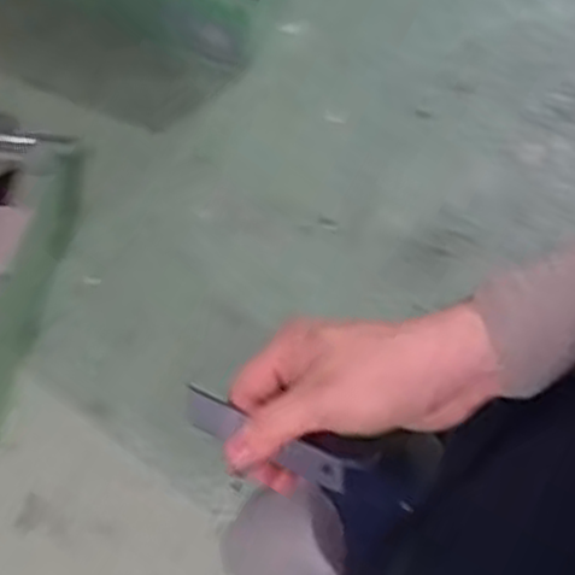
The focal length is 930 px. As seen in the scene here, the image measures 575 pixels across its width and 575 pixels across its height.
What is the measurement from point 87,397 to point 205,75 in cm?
68.6

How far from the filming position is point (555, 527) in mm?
439

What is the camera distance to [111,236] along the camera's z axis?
1.720m

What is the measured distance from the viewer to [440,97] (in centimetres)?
191.0

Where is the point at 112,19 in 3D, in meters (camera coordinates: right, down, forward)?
(-0.345, -0.528, 1.792)

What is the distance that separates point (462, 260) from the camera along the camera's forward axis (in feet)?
5.656

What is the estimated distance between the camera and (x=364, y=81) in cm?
190.3

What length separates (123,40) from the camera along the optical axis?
5.966ft

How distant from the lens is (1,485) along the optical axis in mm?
1435

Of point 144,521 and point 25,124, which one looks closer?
point 144,521

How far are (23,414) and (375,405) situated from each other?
1.113 m

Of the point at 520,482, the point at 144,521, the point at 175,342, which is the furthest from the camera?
the point at 175,342

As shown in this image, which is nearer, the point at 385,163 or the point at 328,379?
the point at 328,379

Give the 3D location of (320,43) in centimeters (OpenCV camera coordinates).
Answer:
(6.9, -51.4, 193.6)

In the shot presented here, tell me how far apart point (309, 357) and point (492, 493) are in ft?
0.362

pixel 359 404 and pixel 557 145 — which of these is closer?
pixel 359 404

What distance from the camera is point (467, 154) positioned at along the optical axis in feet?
5.997

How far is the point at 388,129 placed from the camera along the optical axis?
6.059 ft

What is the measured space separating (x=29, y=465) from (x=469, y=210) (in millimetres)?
909

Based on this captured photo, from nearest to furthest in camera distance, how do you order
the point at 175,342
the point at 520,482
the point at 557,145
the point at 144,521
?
1. the point at 520,482
2. the point at 144,521
3. the point at 175,342
4. the point at 557,145

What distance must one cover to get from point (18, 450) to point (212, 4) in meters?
0.880

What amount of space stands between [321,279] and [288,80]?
0.433 meters

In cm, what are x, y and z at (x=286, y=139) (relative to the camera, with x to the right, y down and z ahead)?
(-0.2, -28.3, 175.7)
